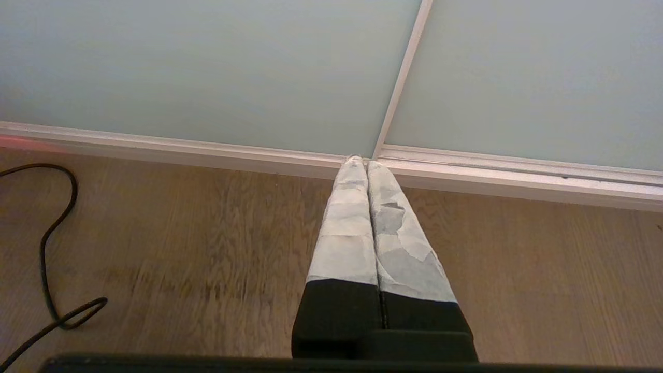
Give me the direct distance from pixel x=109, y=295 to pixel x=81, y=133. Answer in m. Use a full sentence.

Taking depth into account, pixel x=109, y=295 and pixel x=81, y=133 are 0.364 metres apart.

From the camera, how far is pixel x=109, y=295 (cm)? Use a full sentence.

Seen from the camera, pixel x=109, y=295 lies at a depth of 66.2 centimetres.

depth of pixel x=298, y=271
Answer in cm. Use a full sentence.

Pixel x=298, y=271 has a depth from the camera of 70.8 centimetres.

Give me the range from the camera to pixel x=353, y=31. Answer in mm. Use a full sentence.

Along the camera's viewing axis, pixel x=353, y=31 is 457 millimetres out.

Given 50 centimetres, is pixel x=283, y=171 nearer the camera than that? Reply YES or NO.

NO.

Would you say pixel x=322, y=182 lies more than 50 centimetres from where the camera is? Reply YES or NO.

YES.

